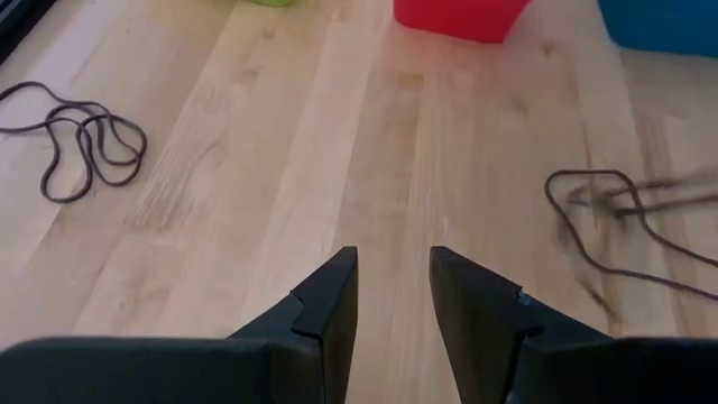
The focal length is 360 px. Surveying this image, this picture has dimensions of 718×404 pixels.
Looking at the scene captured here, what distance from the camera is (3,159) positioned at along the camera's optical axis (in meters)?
0.261

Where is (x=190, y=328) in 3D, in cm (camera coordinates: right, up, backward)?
(-10.4, -7.4, -21.9)

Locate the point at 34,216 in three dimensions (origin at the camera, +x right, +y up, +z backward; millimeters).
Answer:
(-222, -7, -244)

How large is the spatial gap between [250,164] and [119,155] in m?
0.098

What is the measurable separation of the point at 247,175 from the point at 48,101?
0.176 metres

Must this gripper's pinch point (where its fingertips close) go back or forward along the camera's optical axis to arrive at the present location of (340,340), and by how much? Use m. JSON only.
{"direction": "back", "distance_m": 0.035}

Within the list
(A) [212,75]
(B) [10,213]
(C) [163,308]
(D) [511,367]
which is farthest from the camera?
(A) [212,75]

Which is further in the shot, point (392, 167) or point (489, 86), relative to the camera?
point (489, 86)

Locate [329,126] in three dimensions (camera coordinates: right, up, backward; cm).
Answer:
(-2.6, 6.4, -29.1)

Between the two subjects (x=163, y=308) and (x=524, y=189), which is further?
(x=524, y=189)

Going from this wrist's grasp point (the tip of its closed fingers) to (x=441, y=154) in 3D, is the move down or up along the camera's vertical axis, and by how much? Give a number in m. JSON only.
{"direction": "up", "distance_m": 0.059}

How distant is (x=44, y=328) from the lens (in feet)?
0.702

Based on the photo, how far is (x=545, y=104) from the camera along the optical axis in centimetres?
31.6

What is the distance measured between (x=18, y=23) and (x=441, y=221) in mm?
395

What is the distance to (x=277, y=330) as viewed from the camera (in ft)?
0.198

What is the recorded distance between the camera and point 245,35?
0.331 meters

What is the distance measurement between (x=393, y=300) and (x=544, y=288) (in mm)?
103

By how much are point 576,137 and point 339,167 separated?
0.657 ft

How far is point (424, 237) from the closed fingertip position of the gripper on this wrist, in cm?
14.9

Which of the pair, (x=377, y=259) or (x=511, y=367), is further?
(x=377, y=259)

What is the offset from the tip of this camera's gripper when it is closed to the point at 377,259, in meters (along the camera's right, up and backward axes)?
(0.000, -0.017, -0.136)

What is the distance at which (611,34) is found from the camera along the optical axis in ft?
1.178

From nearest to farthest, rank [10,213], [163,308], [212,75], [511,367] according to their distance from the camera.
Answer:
1. [511,367]
2. [163,308]
3. [10,213]
4. [212,75]

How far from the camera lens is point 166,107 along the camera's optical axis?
0.290m

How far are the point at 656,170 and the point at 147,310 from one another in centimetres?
39.0

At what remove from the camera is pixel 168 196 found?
256mm

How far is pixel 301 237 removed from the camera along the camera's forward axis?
0.816ft
